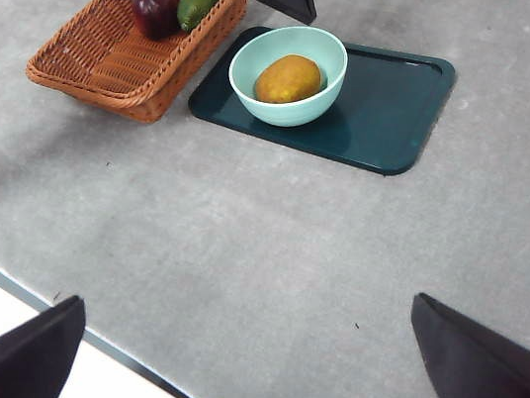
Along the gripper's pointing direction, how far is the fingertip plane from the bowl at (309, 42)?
~404 mm
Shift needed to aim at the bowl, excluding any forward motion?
Right by 66 mm; up by 58 mm
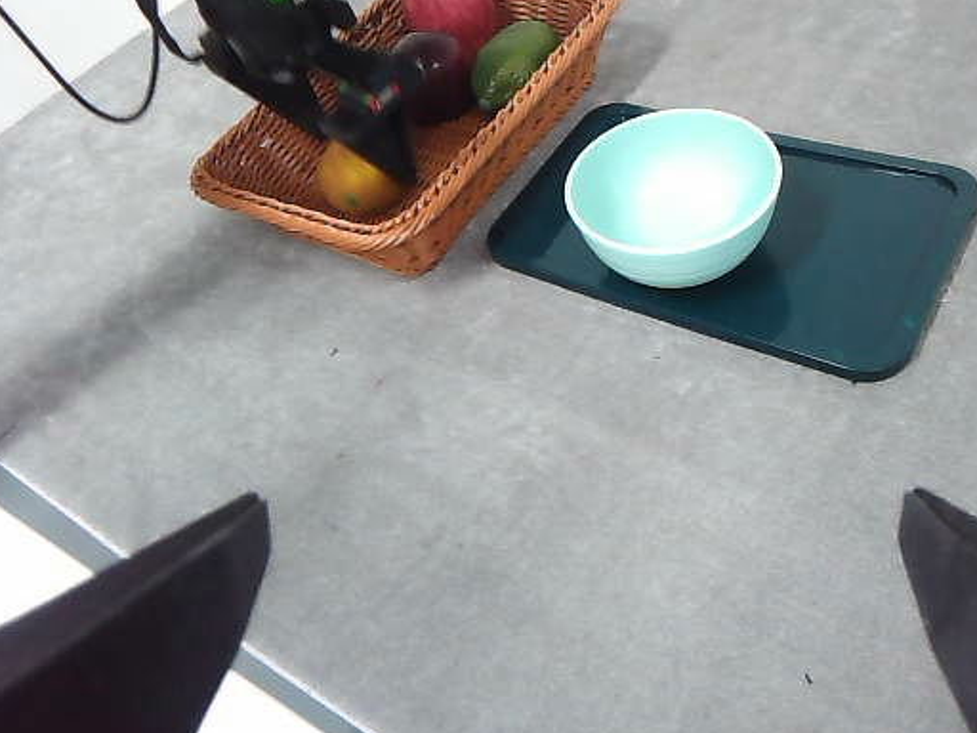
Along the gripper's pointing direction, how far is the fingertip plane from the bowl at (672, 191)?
~409 mm
